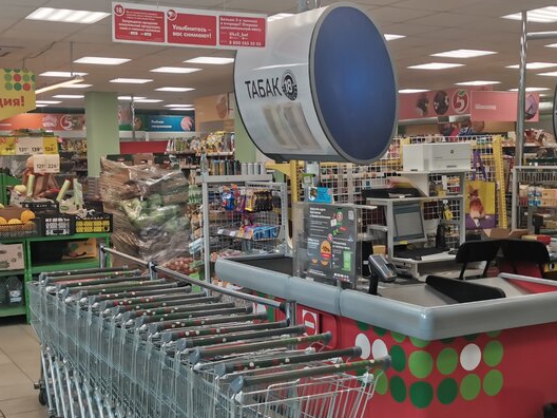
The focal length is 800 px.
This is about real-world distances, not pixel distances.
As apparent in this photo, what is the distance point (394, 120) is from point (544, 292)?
1.60m

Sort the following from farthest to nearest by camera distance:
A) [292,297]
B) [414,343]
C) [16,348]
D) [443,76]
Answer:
[443,76]
[16,348]
[292,297]
[414,343]

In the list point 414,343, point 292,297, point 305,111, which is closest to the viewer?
point 305,111

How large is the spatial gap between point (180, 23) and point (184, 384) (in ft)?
11.8

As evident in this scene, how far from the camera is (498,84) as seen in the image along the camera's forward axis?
18.1 m

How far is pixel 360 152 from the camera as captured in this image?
3534 millimetres

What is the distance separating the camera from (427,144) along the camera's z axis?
708 cm

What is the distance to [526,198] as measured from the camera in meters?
8.57

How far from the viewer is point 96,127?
1763cm

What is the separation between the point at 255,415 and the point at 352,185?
368cm

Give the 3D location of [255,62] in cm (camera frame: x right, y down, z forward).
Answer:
(-10, -66, 365)

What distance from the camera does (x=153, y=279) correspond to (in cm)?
506

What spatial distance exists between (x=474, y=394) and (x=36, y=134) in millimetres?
9439

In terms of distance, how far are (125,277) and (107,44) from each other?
22.4 ft

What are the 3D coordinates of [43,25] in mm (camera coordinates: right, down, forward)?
(-2797, -2171, 9621)

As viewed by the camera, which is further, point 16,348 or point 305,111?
point 16,348

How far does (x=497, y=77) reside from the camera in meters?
16.4

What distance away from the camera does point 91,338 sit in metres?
4.22

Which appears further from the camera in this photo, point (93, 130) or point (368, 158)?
point (93, 130)

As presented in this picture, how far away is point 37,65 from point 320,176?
27.2 ft

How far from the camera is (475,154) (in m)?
8.75

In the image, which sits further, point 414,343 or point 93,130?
point 93,130

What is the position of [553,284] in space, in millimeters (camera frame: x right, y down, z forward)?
(1690, 466, 4882)
